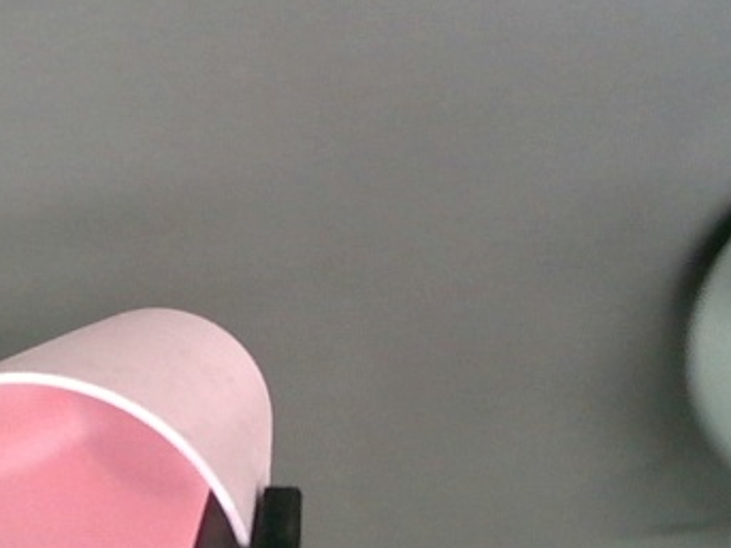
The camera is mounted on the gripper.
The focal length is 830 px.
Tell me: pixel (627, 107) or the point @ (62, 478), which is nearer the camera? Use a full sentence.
When pixel (627, 107) and the point @ (62, 478) are compared by distance to the camera, the closer is the point @ (62, 478).
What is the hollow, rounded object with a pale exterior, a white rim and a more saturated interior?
A pink cup
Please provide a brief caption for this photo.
Pink cup held by a gripper above a grey surface
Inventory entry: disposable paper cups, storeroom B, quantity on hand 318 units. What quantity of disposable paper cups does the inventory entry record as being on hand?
The inventory entry records 318 units on hand.
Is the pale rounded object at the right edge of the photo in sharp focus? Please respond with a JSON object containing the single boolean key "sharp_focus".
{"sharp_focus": false}
